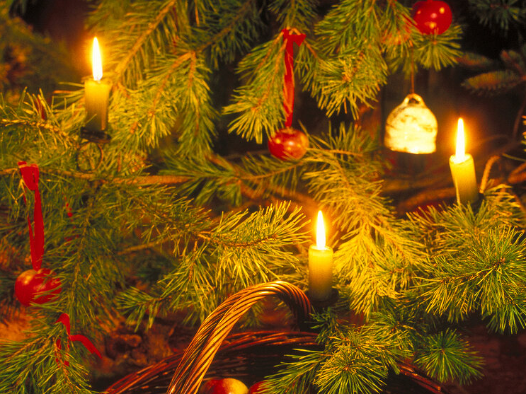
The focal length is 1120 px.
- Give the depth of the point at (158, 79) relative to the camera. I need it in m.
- 1.351 m.
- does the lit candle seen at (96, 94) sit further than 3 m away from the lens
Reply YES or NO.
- NO.
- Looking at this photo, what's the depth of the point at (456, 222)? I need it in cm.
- 124.7 cm.
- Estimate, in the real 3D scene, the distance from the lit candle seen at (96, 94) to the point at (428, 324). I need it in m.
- 0.457 m.
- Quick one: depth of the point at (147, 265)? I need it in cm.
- 146.8 cm.
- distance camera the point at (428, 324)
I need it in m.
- 1.272 m.
